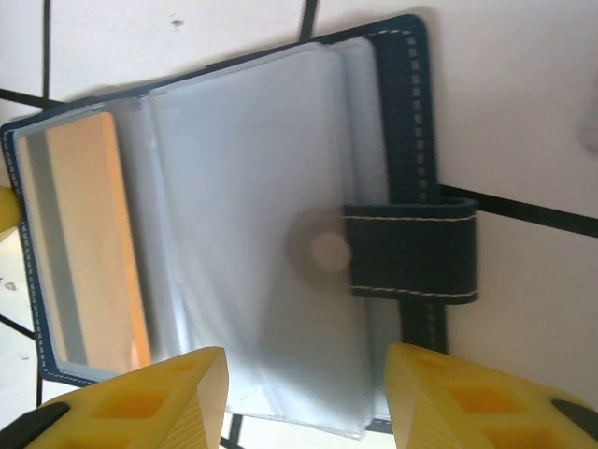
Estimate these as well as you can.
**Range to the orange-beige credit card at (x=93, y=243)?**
12.2cm

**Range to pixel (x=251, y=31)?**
10.0cm

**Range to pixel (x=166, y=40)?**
11.1cm

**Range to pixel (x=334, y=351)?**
9.3cm

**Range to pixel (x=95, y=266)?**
12.3cm

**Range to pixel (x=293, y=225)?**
9.1cm

